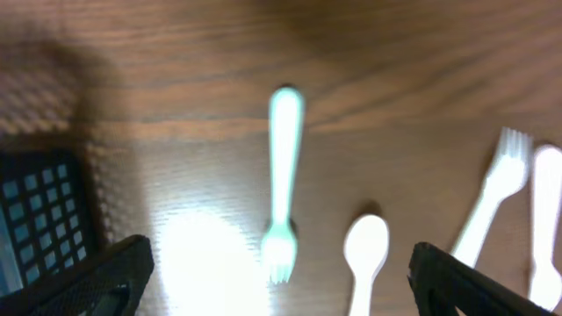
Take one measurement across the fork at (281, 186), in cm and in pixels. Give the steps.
Actual size ≈ 16.4 cm
Edges: (277, 283), (287, 86)
Size in the image = √((287 − 277)² + (283 − 86)²) = 197 px
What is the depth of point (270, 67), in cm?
21.5
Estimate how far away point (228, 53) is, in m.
0.21
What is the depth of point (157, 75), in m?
0.21
